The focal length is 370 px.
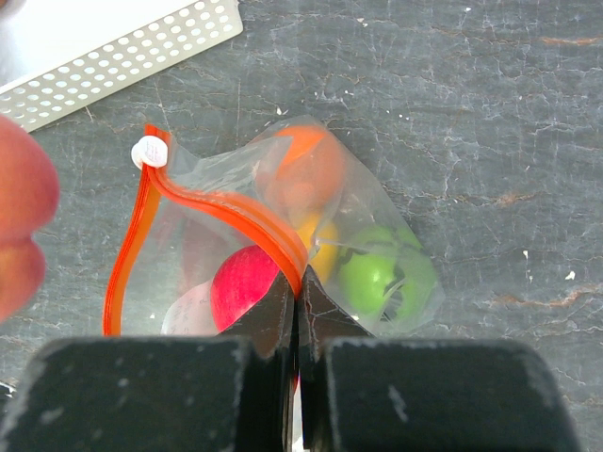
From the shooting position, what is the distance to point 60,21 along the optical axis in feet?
1.296

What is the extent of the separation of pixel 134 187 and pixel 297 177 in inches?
7.07

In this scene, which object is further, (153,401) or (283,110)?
(283,110)

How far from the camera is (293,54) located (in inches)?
15.07

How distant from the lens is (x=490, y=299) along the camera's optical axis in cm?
35.8

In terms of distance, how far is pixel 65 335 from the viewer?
0.378 m

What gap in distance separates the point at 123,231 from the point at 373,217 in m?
0.257

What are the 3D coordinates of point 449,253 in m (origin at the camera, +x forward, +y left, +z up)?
(0.363, -0.147, -0.026)

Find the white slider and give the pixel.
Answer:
[149,151]

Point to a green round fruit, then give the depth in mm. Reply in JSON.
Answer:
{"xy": [372, 278], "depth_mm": 288}

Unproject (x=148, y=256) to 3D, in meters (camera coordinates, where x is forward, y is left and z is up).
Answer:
(0.373, 0.156, -0.030)

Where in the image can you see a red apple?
[240, 287]

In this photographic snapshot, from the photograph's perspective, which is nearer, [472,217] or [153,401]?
[153,401]

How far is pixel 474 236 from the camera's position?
363mm

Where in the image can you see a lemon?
[324,250]

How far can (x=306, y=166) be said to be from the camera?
0.334 metres

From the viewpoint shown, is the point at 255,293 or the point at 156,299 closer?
the point at 255,293

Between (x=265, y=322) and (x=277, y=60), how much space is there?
1.164 feet

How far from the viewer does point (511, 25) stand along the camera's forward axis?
0.373m

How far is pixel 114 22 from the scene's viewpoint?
15.40 inches

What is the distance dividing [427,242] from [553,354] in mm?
162
